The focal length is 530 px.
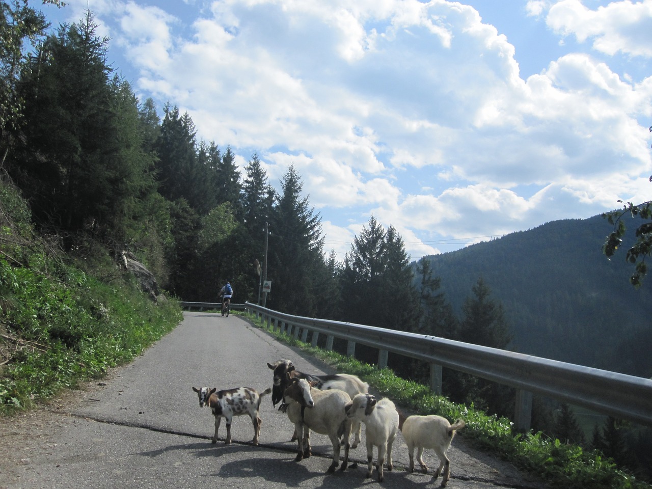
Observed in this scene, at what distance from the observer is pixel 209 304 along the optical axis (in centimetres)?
4497

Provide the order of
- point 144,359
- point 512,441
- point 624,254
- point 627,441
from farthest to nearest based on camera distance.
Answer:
point 627,441 > point 144,359 > point 624,254 > point 512,441

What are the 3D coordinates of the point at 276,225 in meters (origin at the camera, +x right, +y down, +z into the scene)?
(-5.06, -1.92, 54.53)

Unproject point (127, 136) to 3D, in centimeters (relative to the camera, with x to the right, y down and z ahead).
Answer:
(-686, -375, 1831)

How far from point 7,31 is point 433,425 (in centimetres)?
989

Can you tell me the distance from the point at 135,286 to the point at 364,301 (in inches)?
1716

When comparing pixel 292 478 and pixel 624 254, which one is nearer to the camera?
pixel 292 478

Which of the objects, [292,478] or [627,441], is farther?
[627,441]

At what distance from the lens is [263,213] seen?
221ft

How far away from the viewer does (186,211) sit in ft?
192

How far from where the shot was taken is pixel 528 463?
15.2 ft

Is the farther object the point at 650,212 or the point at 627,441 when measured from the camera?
the point at 627,441

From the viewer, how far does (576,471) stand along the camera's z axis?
4227mm

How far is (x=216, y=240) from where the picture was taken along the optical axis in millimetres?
58406

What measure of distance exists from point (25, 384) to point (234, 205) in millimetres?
70713

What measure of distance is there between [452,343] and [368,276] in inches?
2272

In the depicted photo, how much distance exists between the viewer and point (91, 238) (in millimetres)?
17641

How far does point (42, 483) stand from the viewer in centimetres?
369

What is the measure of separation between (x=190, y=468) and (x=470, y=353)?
3.53 meters

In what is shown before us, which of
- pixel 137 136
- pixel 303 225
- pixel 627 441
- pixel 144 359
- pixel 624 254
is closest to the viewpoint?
pixel 624 254

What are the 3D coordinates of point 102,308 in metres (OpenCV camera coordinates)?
(-4.88, 1.39, 11.53)

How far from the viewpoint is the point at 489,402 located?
35.4 meters

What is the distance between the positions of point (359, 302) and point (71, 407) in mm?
56289
